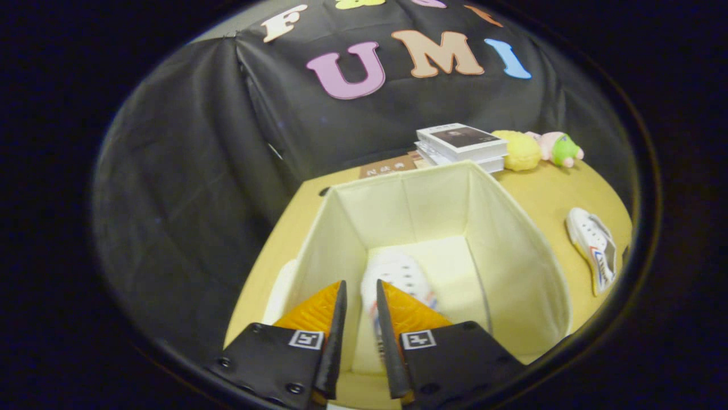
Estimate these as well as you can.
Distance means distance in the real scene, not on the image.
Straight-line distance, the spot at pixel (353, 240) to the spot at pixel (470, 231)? The spot at pixel (353, 240) and the spot at pixel (470, 231) sit about 7.4 inches from each other.
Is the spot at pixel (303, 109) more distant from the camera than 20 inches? Yes.
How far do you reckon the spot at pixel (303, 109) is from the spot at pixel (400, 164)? The distance of the spot at pixel (303, 109) from the spot at pixel (400, 164) is about 21.3 inches.
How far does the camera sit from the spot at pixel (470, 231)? The distance between the lens and the spot at pixel (470, 231) is 10.5 inches.
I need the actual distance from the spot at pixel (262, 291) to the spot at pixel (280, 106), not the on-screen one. The distance of the spot at pixel (262, 291) from the spot at pixel (280, 106) is about 33.3 inches.
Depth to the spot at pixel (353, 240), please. From the viewpoint of this photo, the spot at pixel (353, 240) is 11.2 inches away.
